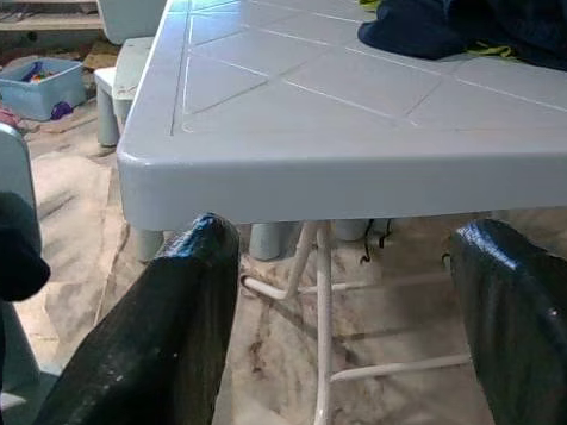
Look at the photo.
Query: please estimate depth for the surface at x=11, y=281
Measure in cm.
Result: 45.1
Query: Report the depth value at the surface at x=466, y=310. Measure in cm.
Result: 9.3
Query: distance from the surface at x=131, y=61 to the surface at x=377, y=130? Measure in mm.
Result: 1101
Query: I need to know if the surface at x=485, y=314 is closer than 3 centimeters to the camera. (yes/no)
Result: no
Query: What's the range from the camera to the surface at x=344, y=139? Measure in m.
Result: 0.287
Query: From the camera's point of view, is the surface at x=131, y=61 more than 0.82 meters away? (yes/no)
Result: yes
